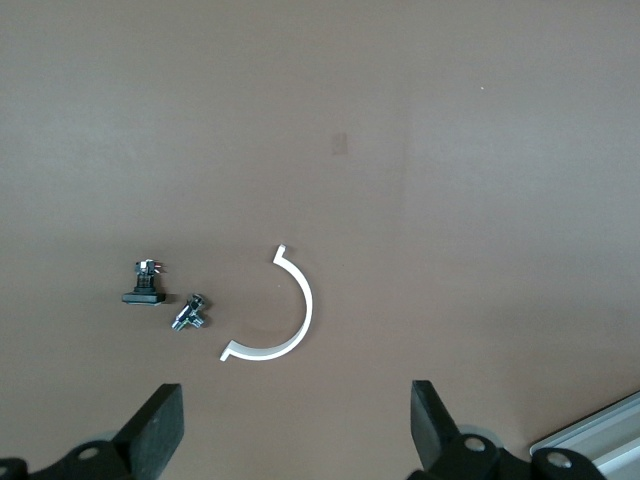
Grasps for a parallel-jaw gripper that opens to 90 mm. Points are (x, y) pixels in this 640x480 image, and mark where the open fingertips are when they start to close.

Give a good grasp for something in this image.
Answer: [[120, 288], [163, 278]]

